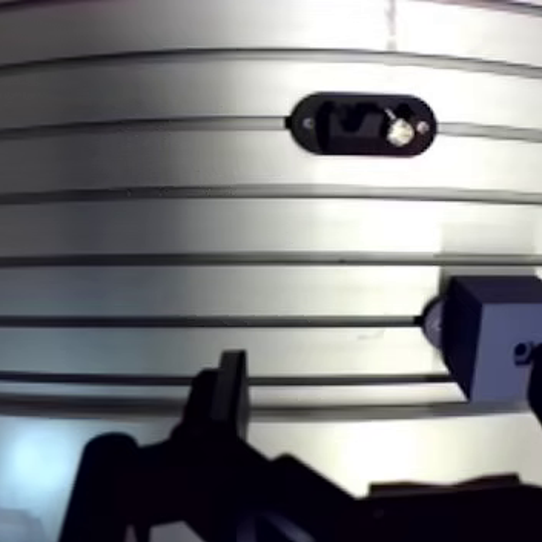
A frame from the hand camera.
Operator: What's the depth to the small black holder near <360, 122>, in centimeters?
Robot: It's about 39.1 cm away.
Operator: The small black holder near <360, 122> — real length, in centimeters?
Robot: It measures roughly 10.8 cm.
